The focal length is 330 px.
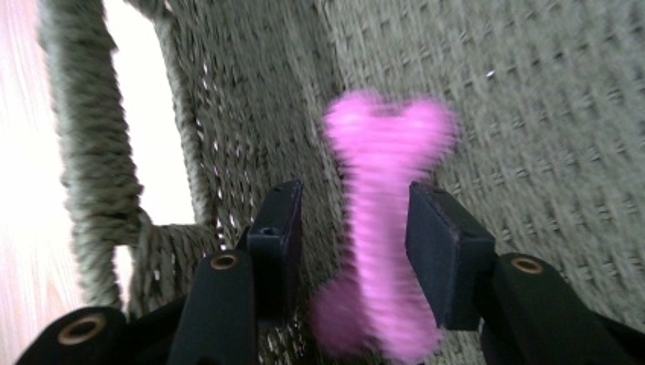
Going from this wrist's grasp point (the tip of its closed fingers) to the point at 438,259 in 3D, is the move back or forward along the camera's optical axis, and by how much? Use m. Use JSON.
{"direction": "back", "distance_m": 0.035}

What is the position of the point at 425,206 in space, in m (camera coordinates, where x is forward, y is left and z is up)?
(0.087, -0.027, -0.006)

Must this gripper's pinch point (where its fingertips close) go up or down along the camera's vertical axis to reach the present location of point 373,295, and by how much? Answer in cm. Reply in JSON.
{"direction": "down", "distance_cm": 4.0}

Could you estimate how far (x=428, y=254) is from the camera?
84 mm

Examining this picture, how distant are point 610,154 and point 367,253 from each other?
0.12 m

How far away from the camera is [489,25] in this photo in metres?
0.16

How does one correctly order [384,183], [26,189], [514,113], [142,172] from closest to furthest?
1. [384,183]
2. [514,113]
3. [142,172]
4. [26,189]

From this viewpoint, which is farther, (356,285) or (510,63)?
(510,63)

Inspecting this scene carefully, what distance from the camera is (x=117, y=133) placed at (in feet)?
0.28

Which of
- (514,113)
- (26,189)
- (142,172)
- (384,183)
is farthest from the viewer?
(26,189)

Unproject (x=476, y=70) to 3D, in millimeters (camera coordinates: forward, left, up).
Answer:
(164, -77, 55)

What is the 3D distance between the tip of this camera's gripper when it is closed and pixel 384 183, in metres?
0.03

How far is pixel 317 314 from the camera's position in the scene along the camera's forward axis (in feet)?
0.50

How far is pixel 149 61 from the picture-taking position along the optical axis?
216 mm

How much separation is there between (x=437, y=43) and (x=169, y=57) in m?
0.13

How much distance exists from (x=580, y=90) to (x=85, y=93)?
19.4 centimetres

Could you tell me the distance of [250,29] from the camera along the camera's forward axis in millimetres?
193

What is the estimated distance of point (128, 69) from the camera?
0.722ft

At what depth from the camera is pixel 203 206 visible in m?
0.12

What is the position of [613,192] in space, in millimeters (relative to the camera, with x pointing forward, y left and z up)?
(148, -131, -5)

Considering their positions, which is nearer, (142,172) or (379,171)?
(379,171)

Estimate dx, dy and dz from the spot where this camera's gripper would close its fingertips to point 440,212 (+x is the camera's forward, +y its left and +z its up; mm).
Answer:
(-32, -20, -1)

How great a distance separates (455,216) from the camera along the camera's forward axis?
0.08m

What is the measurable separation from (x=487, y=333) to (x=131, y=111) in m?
0.23

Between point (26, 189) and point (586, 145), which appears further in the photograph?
point (26, 189)

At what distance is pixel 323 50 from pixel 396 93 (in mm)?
47

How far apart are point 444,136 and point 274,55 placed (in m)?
0.10
